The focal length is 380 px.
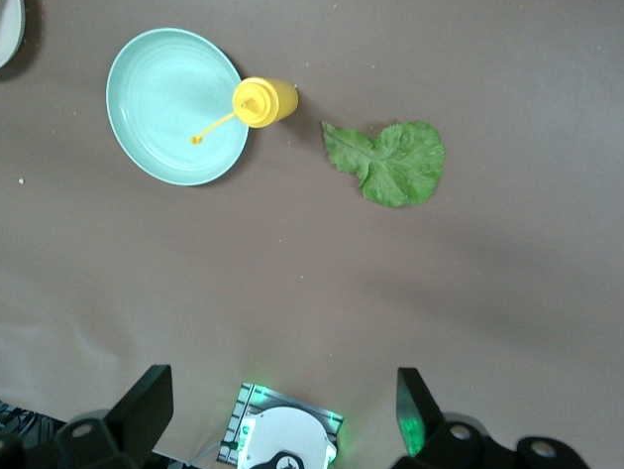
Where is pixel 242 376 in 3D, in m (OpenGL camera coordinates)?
(-0.126, -0.255, -0.688)

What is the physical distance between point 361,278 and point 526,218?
0.800 ft

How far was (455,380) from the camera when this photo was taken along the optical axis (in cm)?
62.8

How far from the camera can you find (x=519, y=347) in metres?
0.589

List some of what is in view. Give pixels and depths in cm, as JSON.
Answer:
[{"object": "lettuce", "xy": [390, 161], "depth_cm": 51.0}]

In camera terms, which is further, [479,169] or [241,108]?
[479,169]

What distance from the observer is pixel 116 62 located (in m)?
0.493

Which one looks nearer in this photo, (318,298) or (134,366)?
(318,298)

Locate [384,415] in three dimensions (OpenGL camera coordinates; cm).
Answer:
(12.9, -32.3, -67.6)

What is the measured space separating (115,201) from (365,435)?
0.594 metres

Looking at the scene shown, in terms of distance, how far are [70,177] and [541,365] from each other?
79.1 cm

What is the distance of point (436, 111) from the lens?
0.486 m

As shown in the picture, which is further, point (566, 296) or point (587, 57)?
point (566, 296)

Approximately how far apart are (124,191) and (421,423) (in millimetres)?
584

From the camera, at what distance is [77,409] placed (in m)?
0.776

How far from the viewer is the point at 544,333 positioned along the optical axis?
57.5 centimetres

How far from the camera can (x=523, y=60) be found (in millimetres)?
452

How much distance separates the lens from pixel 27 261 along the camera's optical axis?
0.659m
